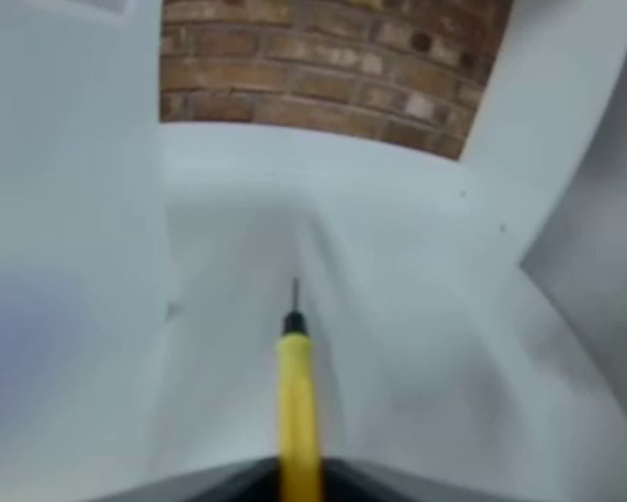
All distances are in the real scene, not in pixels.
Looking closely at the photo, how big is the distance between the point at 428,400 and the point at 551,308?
28.8 centimetres

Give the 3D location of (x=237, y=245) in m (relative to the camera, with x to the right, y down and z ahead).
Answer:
(-0.080, -0.008, 0.298)

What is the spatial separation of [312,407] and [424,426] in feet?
0.334

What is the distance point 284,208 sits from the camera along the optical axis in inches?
15.45

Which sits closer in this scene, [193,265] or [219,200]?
[193,265]

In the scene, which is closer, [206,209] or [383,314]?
[383,314]

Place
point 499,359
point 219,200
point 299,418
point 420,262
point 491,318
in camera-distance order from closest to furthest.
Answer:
point 299,418, point 499,359, point 491,318, point 420,262, point 219,200

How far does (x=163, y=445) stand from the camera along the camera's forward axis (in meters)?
0.119

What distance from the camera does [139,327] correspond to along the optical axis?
0.180 metres

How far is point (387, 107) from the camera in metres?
0.552

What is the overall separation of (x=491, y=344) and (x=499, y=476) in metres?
0.132

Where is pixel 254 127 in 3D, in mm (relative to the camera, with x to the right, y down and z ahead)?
(-96, -211, 472)

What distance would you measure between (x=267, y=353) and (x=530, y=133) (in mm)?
503

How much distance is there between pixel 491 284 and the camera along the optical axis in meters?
0.332

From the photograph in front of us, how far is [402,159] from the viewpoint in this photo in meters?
0.531

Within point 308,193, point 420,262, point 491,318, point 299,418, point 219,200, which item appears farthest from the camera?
point 308,193

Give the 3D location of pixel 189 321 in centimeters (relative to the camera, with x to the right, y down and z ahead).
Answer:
(-9.6, 5.2, 19.9)

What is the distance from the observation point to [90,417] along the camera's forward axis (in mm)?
121

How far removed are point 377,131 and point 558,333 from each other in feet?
1.566

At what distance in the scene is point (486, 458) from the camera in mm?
141

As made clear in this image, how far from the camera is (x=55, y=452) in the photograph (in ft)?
0.315

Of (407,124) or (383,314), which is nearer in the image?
(383,314)

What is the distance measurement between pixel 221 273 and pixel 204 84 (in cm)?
41.3
